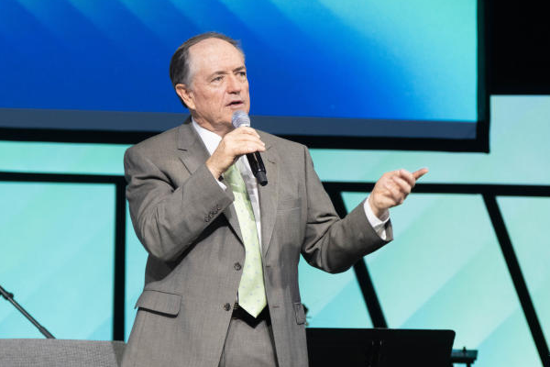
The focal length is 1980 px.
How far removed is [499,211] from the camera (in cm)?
1001

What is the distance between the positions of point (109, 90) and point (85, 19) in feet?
1.21

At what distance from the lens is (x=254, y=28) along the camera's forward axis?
950 cm

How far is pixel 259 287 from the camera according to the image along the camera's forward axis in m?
4.13

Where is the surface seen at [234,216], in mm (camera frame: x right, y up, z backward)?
(-86, -69, -4171)

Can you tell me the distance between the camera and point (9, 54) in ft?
30.3

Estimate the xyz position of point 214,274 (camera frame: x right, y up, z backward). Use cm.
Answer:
(-12, -19, -407)

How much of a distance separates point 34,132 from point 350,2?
166 centimetres

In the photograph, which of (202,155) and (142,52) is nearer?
(202,155)

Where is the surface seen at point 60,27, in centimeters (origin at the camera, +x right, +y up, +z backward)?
(-101, 74, -933)

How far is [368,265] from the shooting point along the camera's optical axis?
990 centimetres

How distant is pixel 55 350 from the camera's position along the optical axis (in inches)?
205

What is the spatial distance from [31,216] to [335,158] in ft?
5.08

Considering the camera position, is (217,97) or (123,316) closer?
(217,97)

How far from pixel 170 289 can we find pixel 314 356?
2.28 meters

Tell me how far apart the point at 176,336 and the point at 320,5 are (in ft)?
18.8

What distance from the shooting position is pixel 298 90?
946cm

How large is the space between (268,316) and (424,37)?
5626 mm

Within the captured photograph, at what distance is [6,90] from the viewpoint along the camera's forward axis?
9173mm

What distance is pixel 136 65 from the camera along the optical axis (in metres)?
9.31

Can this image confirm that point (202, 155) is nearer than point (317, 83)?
Yes
